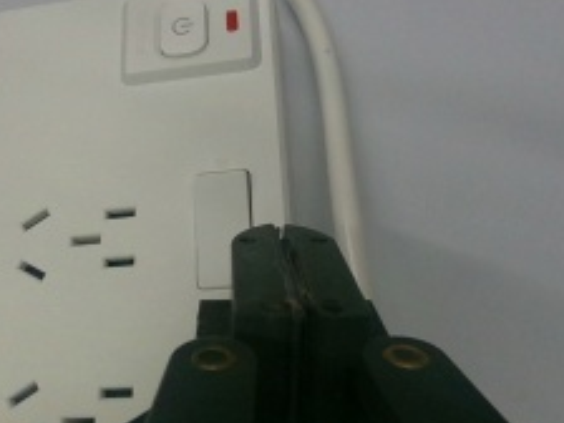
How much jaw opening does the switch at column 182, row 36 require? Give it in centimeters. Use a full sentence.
For the switch at column 182, row 36, the width is 1.3 centimeters.
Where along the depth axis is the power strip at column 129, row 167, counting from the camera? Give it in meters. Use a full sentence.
The power strip at column 129, row 167 has a depth from the camera of 0.141 meters.
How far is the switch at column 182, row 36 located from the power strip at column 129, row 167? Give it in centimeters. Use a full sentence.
The vector from the switch at column 182, row 36 to the power strip at column 129, row 167 has a length of 3.9 centimeters.
